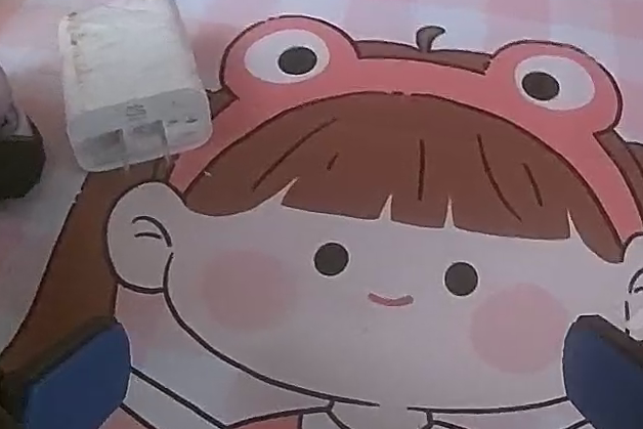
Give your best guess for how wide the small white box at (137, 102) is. 4.1cm, roughly.
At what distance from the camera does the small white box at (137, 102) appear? Close to 22.1cm.
